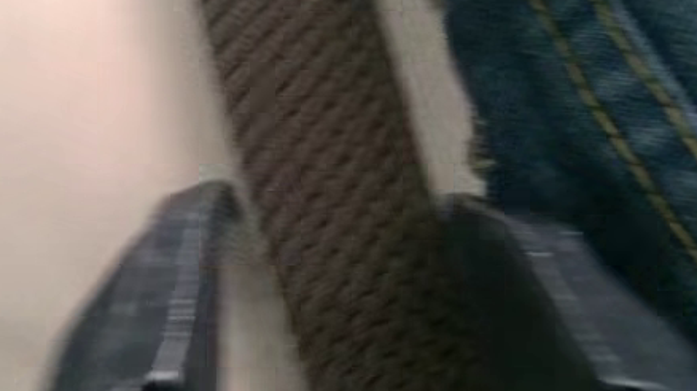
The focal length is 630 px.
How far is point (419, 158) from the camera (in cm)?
9.5
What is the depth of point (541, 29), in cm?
8.5
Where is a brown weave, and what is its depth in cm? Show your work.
Position in the image: (327, 280)
Edges: (240, 156), (406, 107)
Size in pixels = √((406 − 240)² + (156 − 107)²) = 173 px
True size ≈ 2.6 cm
Depth = focal length × true size / size in pixels = 630 × 2.6 / 173 = 9.5 cm
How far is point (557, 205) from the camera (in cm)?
9.2
